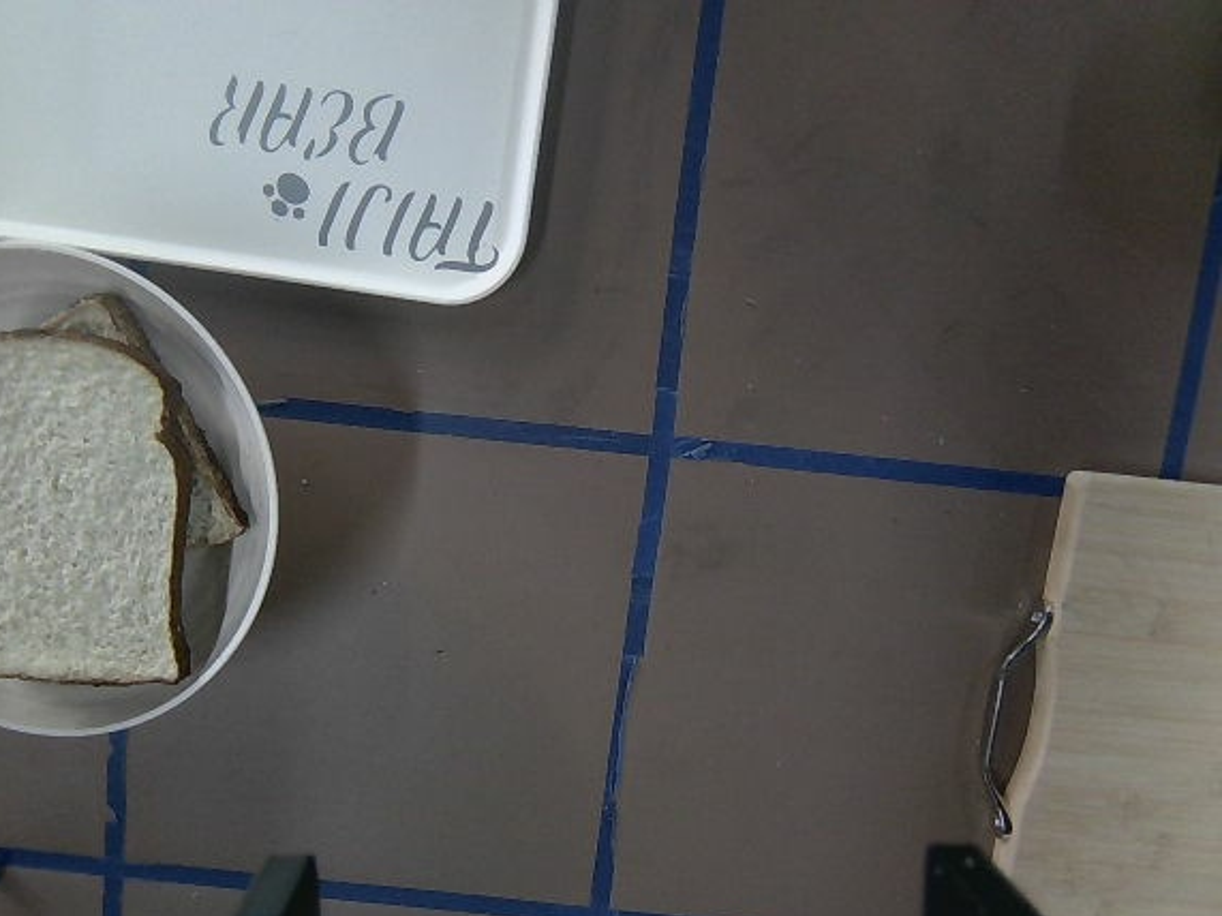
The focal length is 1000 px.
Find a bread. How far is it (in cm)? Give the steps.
Pixel: (39, 480)
Edge pixels: (39, 676), (44, 332)
Apparent size = √((44 - 39)² + (676 - 332)²) = 344 px
Real size ≈ 14.2 cm
Distance = focal length · real size / apparent size = 1000 · 14.2 / 344 = 41.3 cm
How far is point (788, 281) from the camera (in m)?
0.447
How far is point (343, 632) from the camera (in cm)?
47.7
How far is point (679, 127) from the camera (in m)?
0.436
